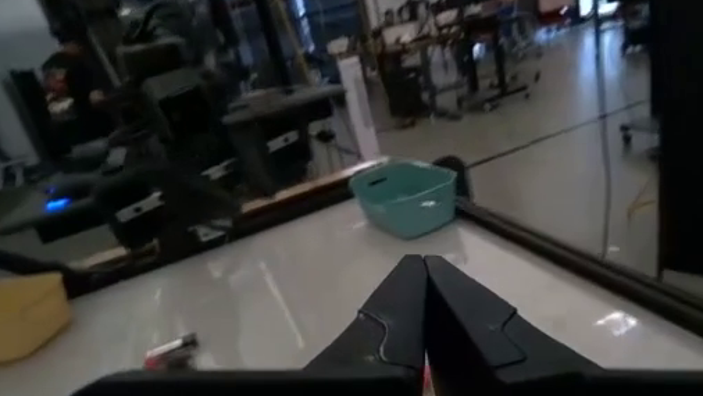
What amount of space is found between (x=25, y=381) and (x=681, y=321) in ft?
2.043

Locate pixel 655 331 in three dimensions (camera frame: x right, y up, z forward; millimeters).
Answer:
(232, -102, 329)

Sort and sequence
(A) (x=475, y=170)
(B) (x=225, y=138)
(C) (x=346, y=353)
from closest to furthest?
1. (C) (x=346, y=353)
2. (B) (x=225, y=138)
3. (A) (x=475, y=170)

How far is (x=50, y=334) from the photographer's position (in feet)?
1.806

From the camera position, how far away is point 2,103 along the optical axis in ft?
15.052

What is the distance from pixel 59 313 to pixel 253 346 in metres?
0.281

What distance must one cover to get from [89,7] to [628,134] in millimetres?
3248

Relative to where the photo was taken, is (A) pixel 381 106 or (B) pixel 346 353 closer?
(B) pixel 346 353

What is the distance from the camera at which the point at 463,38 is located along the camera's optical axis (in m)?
4.604

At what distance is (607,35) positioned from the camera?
432.2cm

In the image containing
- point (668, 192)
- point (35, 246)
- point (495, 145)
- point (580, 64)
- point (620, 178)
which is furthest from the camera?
point (580, 64)

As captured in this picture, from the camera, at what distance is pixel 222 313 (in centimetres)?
52.2

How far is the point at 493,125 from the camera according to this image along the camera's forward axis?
3.990 metres

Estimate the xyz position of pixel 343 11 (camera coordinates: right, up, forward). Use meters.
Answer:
(-0.071, 1.842, 4.468)

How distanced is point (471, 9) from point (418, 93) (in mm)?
979

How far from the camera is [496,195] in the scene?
263.1cm

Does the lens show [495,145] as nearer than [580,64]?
Yes

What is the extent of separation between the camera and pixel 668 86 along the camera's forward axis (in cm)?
131.6

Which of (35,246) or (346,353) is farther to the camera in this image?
(35,246)

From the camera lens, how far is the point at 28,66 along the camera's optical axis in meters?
4.574

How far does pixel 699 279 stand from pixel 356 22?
3.882 metres

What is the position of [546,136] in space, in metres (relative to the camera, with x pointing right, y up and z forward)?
(1.491, 0.466, 3.356)

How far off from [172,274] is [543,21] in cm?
505.6
